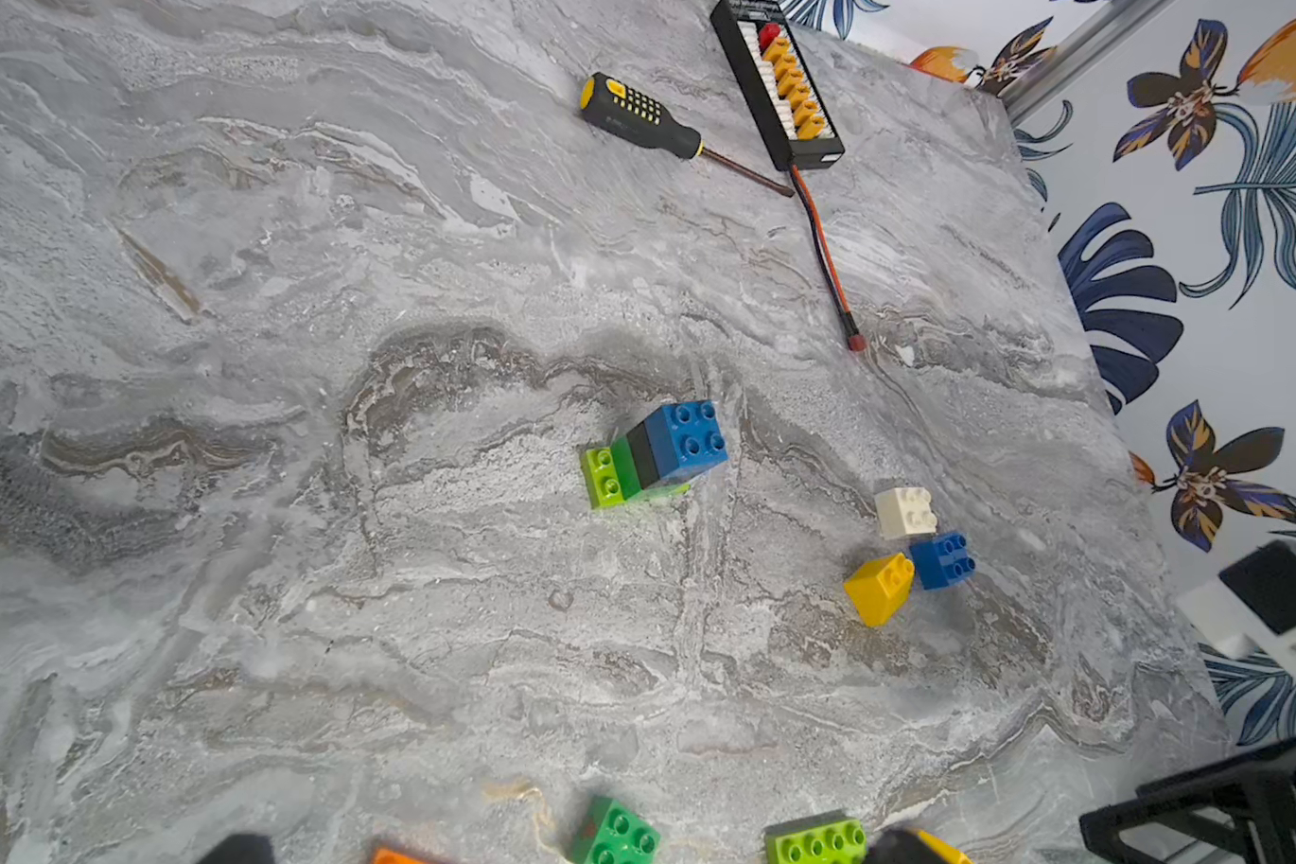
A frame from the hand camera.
**Width of the blue brick seen at (686,439) please.**
about 3.7 cm

**How much is the distance from the lime-green brick seen at (818,854) to the blue brick seen at (686,439)?**
about 22.9 cm

